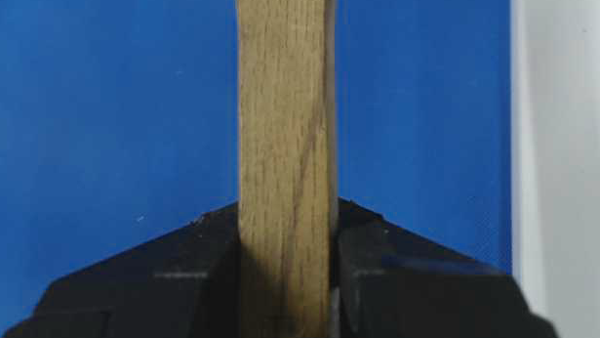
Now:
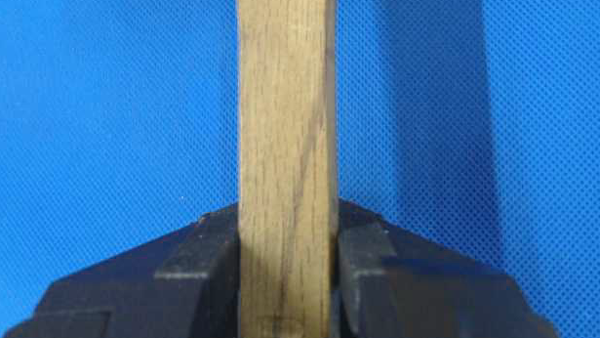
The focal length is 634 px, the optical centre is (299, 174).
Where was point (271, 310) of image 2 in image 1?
moved
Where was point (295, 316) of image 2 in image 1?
moved
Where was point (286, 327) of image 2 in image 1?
moved
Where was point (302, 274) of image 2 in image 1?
moved
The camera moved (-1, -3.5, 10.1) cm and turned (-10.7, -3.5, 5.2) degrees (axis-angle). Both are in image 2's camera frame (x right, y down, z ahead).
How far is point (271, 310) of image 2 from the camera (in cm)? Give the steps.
Match in image 1: it moved, so can't triangulate
Estimated depth ≈ 11.0 cm
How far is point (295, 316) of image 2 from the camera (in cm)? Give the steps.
Match in image 1: it moved, so can't triangulate
Estimated depth ≈ 11.0 cm
